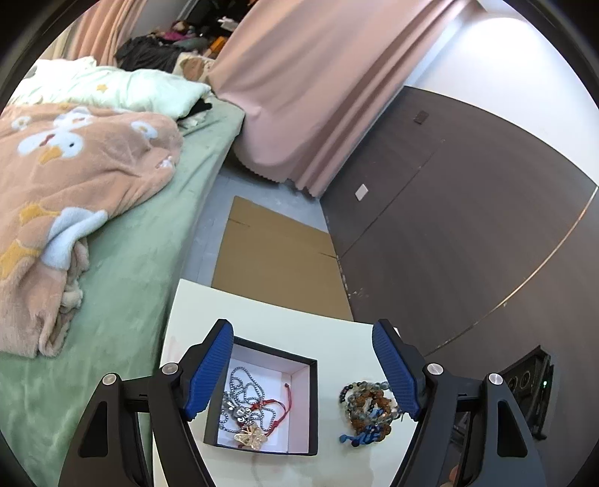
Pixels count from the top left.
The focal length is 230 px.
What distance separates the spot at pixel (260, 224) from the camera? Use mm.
1217

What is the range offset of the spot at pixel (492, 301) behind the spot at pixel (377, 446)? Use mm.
279

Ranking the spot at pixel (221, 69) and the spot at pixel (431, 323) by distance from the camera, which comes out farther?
spot at pixel (221, 69)

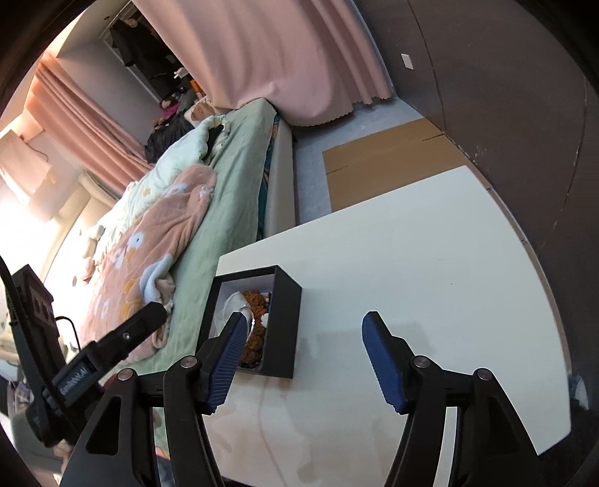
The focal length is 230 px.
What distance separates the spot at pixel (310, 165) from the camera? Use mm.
1248

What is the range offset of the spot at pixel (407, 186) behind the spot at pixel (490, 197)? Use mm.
76

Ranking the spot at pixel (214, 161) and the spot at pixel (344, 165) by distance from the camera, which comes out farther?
spot at pixel (344, 165)

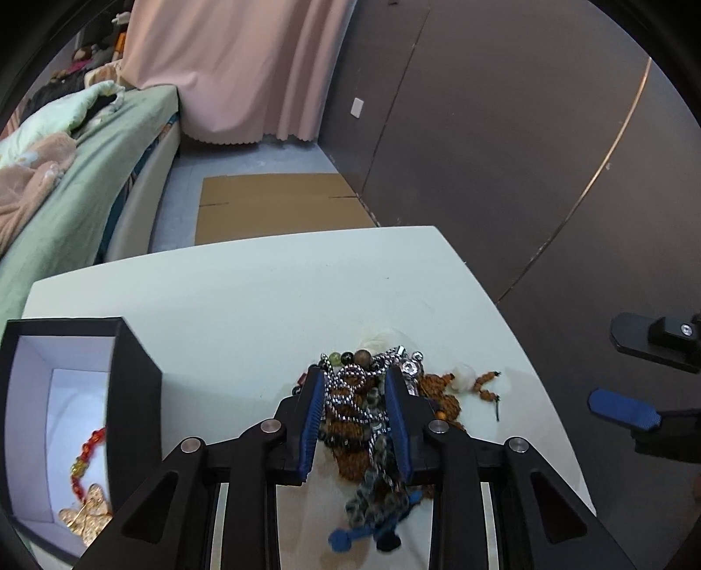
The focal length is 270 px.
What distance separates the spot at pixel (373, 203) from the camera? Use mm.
1016

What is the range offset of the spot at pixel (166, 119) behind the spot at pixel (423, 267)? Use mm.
391

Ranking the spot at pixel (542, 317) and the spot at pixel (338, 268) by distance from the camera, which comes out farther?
spot at pixel (542, 317)

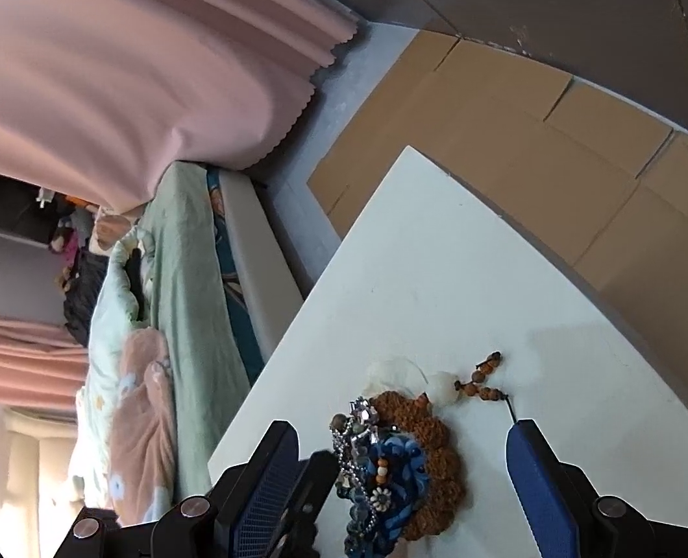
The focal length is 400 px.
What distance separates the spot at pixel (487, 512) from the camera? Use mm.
169

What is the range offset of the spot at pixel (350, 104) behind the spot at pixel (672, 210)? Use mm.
862

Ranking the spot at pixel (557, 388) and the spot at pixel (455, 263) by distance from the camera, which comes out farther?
spot at pixel (455, 263)

